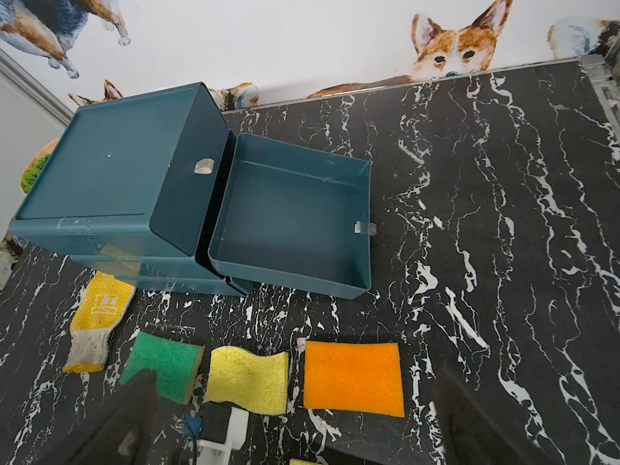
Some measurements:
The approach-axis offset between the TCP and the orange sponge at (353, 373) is 6.8 in.
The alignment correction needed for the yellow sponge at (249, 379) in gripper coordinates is 2.5 in to the left and 10.1 in down.
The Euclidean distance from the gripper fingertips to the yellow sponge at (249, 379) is 12.8 in.
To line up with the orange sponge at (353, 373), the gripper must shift right.
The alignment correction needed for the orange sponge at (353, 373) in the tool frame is 2.6 in to the right and 8.8 in down.
